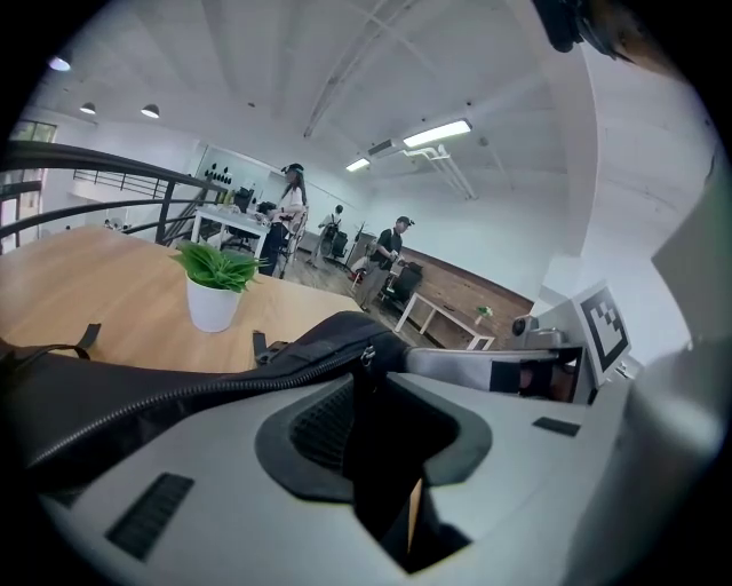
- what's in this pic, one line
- A wide fisheye shot of a wooden table with a small potted plant and a black zippered bag, with people standing around a white-walled workspace behind it.
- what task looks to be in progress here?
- Possibly handling or packing the black zippered bag on the table, though one frame doesn't make it certain.
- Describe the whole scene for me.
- Fisheye view of a bright, white-walled open room with a wooden table up close, holding a potted green plant in a white pot and a black zippered bag. Several people are standing further back near white tables and dark chairs, with a dark metal railing on the left. A grey and black gripper-like part fills the bottom of the frame, and a black-and-white square marker is on the right.
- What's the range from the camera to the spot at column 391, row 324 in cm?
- 289 centimetres
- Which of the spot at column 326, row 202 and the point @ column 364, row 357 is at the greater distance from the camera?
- the spot at column 326, row 202
